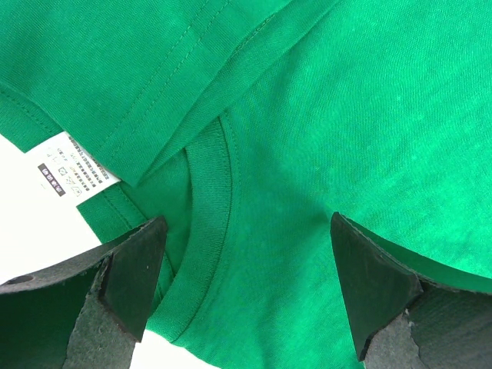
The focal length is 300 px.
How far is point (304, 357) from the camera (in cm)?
17.7
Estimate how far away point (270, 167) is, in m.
0.144
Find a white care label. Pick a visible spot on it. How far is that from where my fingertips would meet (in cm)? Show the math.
Where the fingertips would meet: at (246, 223), depth ~ 14.9 cm
White care label: at (69, 173), depth ~ 14.0 cm
Ahead = object depth - fingertip depth = 14.0 - 14.9 = -0.9 cm
Right of the fingertips ~ -8.3 cm
Down from the fingertips ~ -2.4 cm
Straight-line distance = sqrt(ahead**2 + right**2 + down**2) = sqrt((-0.9)**2 + (-8.3)**2 + (-2.4)**2) = 8.7 cm
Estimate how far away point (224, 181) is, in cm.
14.2
